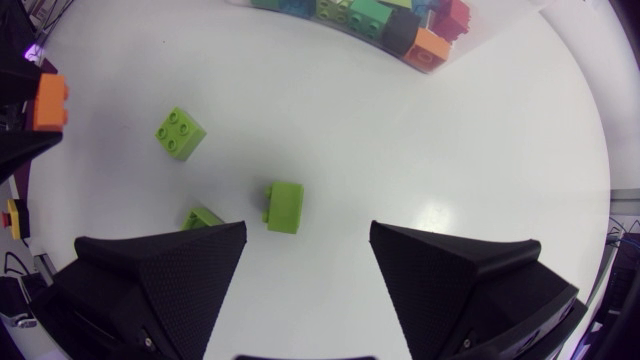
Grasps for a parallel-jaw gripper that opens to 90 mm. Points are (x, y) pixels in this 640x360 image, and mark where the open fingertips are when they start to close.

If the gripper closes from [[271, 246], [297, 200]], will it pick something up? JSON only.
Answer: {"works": false, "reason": "finger_hits_object"}

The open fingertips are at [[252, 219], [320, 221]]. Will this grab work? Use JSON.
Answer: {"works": true}

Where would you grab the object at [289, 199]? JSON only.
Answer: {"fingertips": [[255, 201], [318, 206]]}

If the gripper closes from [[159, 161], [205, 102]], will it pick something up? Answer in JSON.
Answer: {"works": true}

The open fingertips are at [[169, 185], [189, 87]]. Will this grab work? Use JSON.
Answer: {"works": true}

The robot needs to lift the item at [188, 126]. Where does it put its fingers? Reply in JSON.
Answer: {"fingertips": [[160, 169], [206, 98]]}

